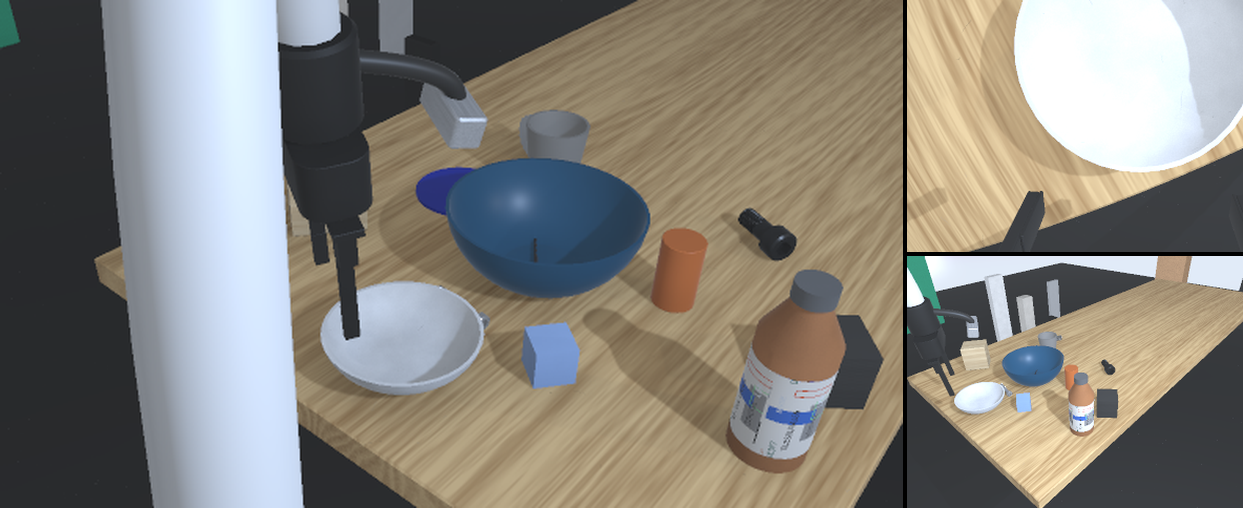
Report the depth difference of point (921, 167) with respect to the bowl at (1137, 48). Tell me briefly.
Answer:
My estimate is 8.1cm.
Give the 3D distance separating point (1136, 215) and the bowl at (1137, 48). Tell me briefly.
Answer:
Straight line: 102.6cm.
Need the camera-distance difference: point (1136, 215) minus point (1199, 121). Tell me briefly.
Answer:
By about 97.0cm.
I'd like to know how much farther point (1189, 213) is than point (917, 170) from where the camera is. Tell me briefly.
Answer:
Estimated 82.4cm.
